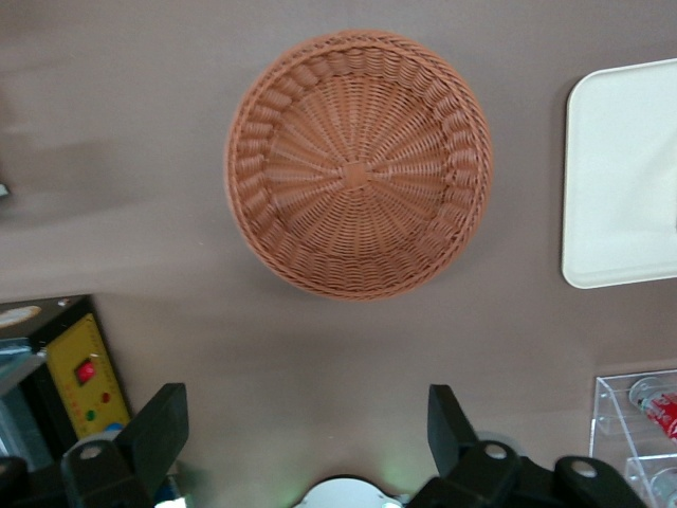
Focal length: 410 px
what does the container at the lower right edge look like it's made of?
it looks like it's made of clear plastic or acrylic.
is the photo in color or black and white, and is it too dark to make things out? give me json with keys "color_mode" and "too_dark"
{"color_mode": "color", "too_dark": false}
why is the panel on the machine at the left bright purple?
the panel on that machine is actually yellow, not purple.
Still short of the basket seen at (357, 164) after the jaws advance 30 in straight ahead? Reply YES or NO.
NO
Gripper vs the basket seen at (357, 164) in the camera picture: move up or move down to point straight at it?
up
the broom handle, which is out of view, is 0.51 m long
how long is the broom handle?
the broom handle is 0.51 m long.
